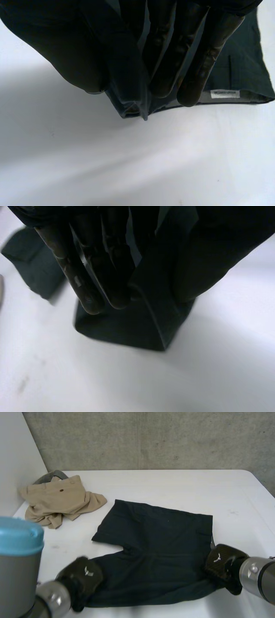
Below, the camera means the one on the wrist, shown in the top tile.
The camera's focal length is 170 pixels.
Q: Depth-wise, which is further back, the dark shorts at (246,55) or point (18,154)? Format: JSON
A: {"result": "dark shorts at (246,55)"}
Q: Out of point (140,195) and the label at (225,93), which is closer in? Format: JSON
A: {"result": "point (140,195)"}
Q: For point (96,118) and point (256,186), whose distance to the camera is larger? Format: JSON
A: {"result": "point (256,186)"}
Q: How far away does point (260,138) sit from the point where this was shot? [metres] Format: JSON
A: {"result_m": 0.316}
